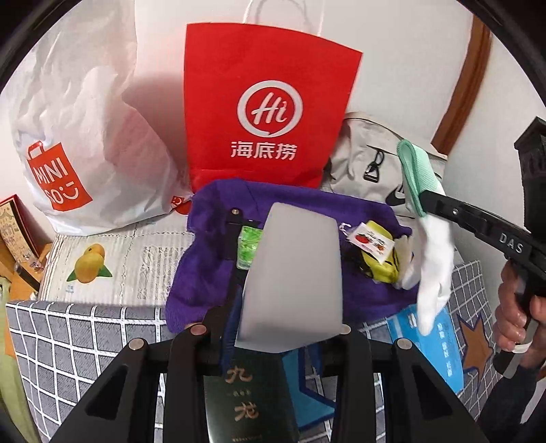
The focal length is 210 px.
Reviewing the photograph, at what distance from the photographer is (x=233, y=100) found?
22.0 centimetres

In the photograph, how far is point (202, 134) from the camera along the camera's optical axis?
0.830ft

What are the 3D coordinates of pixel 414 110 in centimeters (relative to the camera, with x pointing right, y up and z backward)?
(39.8, 34.6, -39.2)

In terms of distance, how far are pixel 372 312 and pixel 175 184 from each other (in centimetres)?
33.5

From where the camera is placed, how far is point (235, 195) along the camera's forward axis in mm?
315

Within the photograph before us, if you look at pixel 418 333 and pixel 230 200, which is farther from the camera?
pixel 230 200

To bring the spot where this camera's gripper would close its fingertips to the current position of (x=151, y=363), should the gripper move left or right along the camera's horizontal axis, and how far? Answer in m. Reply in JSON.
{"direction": "left", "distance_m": 0.045}

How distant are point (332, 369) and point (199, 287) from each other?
0.552 feet

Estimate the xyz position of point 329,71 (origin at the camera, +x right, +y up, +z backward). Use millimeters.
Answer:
(78, 215, -200)

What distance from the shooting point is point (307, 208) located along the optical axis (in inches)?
13.70

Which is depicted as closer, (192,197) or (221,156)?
(192,197)

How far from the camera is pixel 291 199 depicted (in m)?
0.340

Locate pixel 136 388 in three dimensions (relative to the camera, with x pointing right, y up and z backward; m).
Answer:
(-0.041, -0.047, -0.042)

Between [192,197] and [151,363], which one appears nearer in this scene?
[151,363]

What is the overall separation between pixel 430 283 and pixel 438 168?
407mm

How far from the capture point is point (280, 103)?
0.761 feet

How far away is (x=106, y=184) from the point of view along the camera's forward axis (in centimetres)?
17.8

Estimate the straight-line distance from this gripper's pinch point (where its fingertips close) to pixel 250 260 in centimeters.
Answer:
11.2

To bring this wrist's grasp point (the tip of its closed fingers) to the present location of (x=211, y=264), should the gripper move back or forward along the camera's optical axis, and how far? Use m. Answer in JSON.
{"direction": "forward", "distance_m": 0.106}

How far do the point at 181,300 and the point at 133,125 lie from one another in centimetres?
20.5

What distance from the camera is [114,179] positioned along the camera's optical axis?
182 millimetres

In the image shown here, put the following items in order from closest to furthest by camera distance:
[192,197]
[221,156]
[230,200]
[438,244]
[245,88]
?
[438,244] → [245,88] → [192,197] → [221,156] → [230,200]

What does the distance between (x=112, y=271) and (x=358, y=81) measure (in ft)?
1.827

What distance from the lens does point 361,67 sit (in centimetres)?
29.5

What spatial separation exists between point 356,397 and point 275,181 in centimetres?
32.5

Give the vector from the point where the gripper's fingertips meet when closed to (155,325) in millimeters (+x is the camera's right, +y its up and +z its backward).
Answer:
(-121, -59, -54)

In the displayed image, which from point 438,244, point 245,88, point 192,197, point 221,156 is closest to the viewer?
point 438,244
